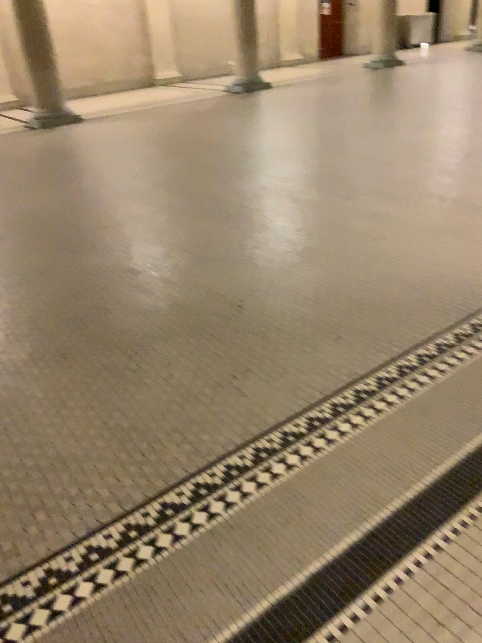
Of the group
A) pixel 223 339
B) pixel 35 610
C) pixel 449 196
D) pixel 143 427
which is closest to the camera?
pixel 35 610

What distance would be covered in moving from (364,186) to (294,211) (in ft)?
2.74

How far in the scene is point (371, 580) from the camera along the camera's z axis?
1395mm

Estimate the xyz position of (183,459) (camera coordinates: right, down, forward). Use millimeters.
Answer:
(-196, 503, 1848)

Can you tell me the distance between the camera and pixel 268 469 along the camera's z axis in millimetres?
1778

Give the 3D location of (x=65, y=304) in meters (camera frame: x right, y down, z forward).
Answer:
(-0.98, -0.06, 3.00)

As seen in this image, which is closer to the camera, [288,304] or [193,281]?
[288,304]

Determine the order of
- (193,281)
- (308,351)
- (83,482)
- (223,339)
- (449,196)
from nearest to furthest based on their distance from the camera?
1. (83,482)
2. (308,351)
3. (223,339)
4. (193,281)
5. (449,196)

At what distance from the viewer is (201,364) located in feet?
7.77

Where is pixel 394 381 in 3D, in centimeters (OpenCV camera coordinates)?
(62, 27, 214)

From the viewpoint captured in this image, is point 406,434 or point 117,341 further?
point 117,341

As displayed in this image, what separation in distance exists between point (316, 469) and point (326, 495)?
0.36ft

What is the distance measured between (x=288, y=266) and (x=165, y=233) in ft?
3.60

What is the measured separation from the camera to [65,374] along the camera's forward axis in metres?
2.38

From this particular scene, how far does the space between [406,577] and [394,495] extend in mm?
274

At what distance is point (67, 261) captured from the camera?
3561mm

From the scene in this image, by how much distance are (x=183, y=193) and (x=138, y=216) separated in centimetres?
59

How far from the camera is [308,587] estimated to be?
1.40 m

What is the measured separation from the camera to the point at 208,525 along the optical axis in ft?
5.23

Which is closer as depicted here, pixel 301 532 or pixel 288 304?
pixel 301 532

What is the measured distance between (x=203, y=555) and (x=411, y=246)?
8.04 ft

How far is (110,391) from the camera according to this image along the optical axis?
2244 mm

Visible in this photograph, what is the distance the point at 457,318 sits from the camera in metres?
2.52
